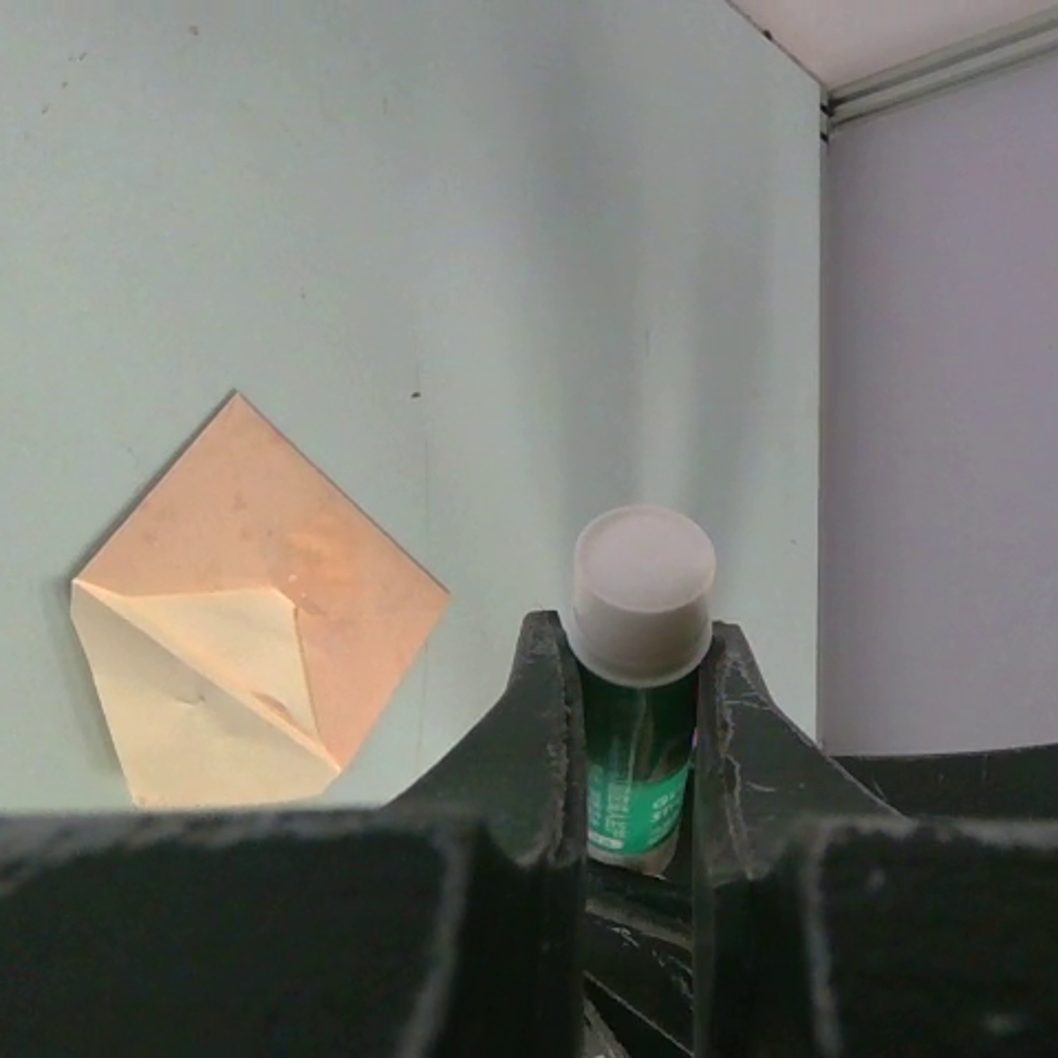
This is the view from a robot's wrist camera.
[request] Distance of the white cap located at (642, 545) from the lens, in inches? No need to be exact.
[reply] 5 inches.
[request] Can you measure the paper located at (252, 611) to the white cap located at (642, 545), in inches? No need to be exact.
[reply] 15 inches.
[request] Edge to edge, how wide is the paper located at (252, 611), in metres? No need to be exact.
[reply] 0.16 metres.
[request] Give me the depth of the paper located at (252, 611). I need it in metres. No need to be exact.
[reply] 0.45 metres.
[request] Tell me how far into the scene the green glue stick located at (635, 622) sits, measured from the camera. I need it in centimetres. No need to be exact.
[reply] 11 centimetres.
